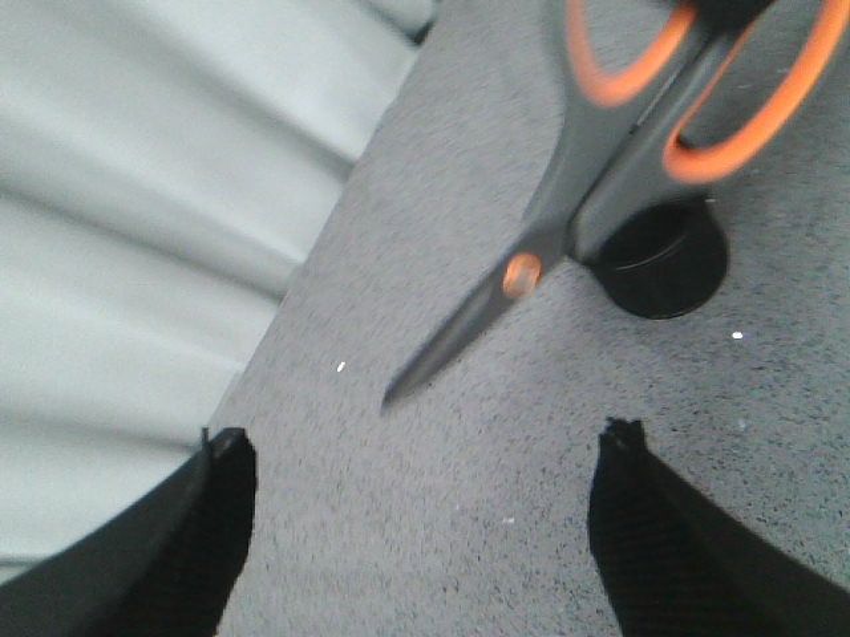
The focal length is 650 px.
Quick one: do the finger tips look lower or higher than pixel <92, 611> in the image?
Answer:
Higher.
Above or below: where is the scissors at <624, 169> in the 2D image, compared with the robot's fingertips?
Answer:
Above.
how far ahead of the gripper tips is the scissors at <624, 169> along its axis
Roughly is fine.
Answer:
3 in.
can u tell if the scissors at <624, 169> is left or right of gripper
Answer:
Right.
